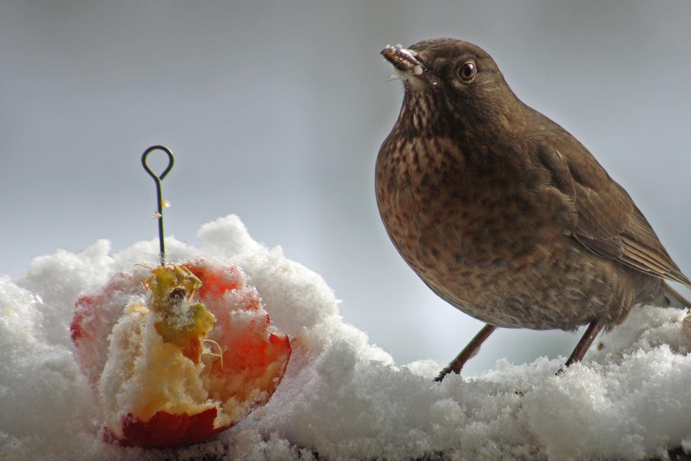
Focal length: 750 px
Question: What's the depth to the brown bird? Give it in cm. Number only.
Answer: 30

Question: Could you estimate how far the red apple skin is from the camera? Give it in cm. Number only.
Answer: 25

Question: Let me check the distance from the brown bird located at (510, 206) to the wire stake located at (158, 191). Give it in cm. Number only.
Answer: 14

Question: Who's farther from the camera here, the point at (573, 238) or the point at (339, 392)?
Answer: point at (573, 238)

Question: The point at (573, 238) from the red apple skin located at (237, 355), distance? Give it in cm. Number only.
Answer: 15

